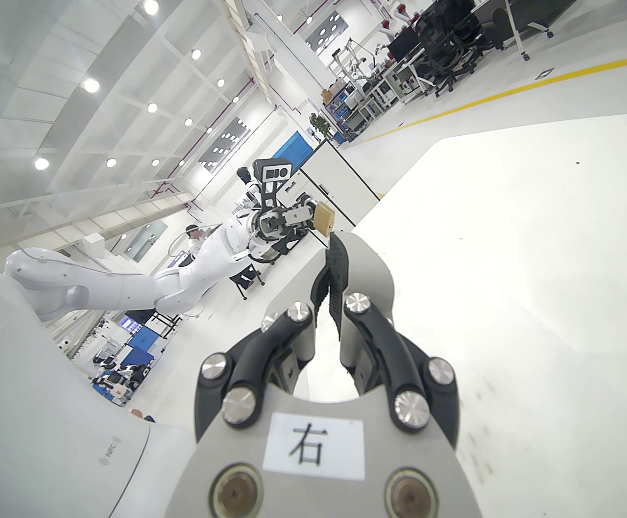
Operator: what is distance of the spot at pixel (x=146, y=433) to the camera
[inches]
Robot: The spot at pixel (x=146, y=433) lies at roughly 13 inches from the camera.
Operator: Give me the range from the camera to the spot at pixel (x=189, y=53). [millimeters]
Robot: Measured from the camera, the spot at pixel (x=189, y=53) is 4042 millimeters away.
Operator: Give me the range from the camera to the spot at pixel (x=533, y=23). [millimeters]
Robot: The spot at pixel (x=533, y=23) is at a depth of 2100 millimeters.
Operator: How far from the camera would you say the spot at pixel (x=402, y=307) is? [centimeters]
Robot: From where the picture was taken, the spot at pixel (x=402, y=307) is about 35 centimeters away.
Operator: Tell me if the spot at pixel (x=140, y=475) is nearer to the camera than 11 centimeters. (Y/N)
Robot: N.
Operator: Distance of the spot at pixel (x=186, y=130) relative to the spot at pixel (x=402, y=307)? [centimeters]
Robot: The segment joining the spot at pixel (x=402, y=307) and the spot at pixel (x=186, y=130) has a length of 723 centimeters.
